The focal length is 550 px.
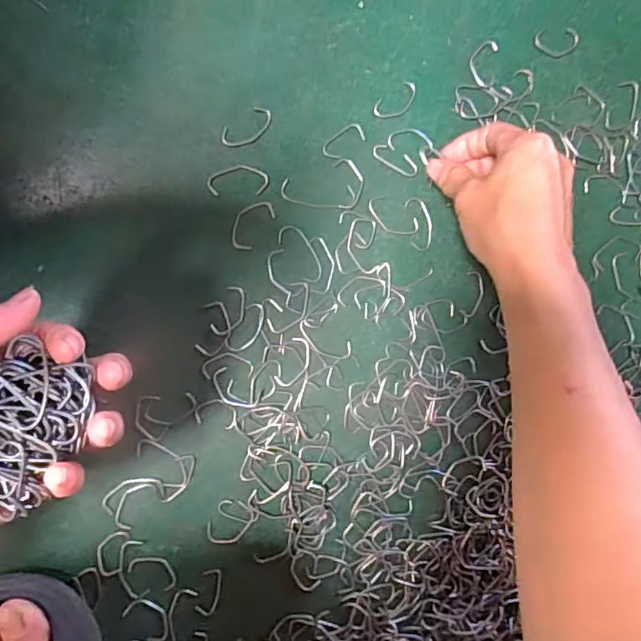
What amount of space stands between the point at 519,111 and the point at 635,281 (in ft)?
0.495

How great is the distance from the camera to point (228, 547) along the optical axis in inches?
14.57

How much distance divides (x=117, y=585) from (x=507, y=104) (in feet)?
1.370

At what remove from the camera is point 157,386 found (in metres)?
0.358

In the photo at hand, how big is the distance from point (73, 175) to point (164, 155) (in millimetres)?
58

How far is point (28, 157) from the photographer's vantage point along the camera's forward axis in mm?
345

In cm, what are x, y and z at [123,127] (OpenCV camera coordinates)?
(-12.5, -12.3, 35.1)

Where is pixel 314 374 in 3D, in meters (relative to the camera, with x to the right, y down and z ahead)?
(-0.004, 0.036, 0.372)

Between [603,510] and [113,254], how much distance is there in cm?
30.3

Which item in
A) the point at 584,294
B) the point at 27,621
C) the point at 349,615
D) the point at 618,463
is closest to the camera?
the point at 618,463

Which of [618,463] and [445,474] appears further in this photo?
[445,474]

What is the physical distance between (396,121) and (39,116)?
8.99 inches

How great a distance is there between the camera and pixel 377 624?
1.266 feet

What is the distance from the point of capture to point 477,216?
29.6 centimetres

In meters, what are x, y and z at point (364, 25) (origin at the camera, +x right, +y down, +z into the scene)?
(0.029, -0.196, 0.368)

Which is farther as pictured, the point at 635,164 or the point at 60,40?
the point at 635,164

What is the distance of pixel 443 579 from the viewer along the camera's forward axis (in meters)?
0.389

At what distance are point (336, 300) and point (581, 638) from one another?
0.229 m

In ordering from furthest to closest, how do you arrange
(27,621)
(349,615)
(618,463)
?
(349,615), (27,621), (618,463)

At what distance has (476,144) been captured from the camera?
0.343 m

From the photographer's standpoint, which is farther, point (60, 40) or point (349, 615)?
point (349, 615)

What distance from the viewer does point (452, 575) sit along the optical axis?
389 millimetres

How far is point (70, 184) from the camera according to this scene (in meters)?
0.349
